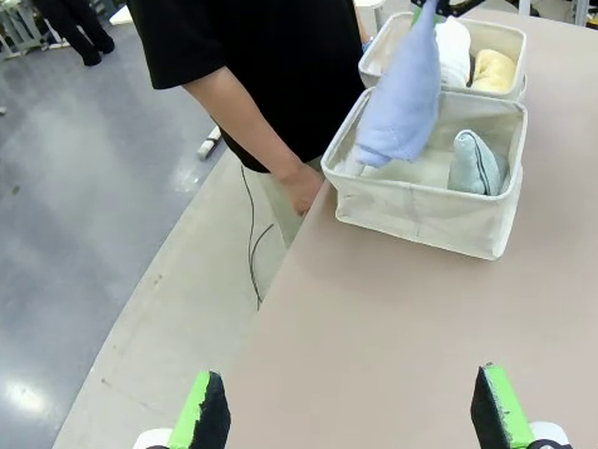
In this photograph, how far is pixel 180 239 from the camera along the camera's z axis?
1977 mm

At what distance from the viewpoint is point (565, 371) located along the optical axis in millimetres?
516

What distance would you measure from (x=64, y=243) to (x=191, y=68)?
190.9cm

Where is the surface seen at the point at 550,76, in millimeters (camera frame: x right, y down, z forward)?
(542, -337, 857)

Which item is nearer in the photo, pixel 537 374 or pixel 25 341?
pixel 537 374

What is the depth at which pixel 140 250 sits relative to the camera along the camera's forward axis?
2010 millimetres

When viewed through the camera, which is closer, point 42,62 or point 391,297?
point 391,297

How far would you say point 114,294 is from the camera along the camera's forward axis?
6.241 feet

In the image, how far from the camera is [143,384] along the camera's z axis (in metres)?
1.601

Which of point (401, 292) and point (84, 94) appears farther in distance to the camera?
point (84, 94)

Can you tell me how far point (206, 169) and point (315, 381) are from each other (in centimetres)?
176.2

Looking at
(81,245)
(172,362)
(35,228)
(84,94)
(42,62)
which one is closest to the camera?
(172,362)

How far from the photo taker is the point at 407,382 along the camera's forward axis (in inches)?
22.36

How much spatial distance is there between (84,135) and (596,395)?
3008 mm

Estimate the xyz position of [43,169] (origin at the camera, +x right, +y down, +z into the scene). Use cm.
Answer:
(-168.2, -38.4, 266.0)

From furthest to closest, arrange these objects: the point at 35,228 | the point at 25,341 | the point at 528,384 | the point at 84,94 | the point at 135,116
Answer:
the point at 84,94 > the point at 135,116 > the point at 35,228 > the point at 25,341 > the point at 528,384

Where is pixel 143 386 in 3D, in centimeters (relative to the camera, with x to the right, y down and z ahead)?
(-60.3, 60.5, 159.7)

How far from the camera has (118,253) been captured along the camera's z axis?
203.9 cm

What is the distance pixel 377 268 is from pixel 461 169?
0.672 feet

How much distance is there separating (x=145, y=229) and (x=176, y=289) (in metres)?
0.423

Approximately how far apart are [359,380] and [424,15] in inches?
19.37

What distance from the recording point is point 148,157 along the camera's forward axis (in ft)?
7.882

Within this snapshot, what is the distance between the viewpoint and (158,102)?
2.729m
